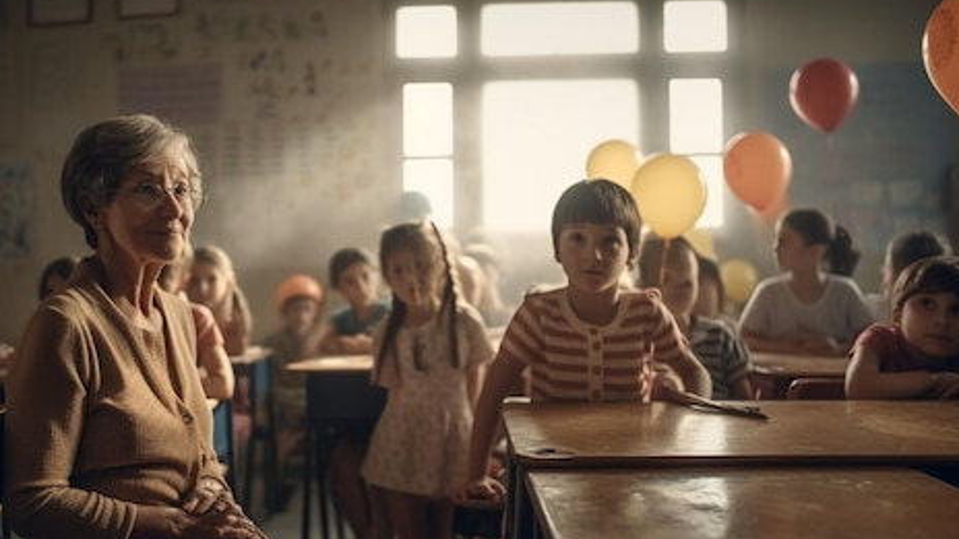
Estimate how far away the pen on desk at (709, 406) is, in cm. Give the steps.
Edge pixels: (665, 396), (767, 417)
True size ≈ 20.0 cm
Apparent size = √((767 − 665)² + (417 − 396)²) = 104 px
Focal length ≈ 930 px
Distance from the camera = focal length × true size ÷ apparent size = 930 × 20.0 ÷ 104 = 178.8 cm
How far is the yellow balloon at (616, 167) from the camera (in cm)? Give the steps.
Edge pixels: (588, 153), (639, 167)
True size ≈ 23.3 cm
Apparent size = √((639 − 588)² + (167 − 153)²) = 53 px
Distance from the camera = focal length × true size ÷ apparent size = 930 × 23.3 ÷ 53 = 408.8 cm
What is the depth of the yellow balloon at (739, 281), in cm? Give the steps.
Edge pixels: (739, 257), (739, 305)
True size ≈ 26.1 cm
Apparent size = 305 − 257 = 48 px
Distance from the camera = focal length × true size ÷ apparent size = 930 × 26.1 ÷ 48 = 505.7 cm
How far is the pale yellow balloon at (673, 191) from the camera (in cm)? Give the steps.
Edge pixels: (668, 153), (668, 239)
True size ≈ 30.5 cm
Apparent size = 239 − 153 = 86 px
Distance from the camera = focal length × true size ÷ apparent size = 930 × 30.5 ÷ 86 = 329.8 cm
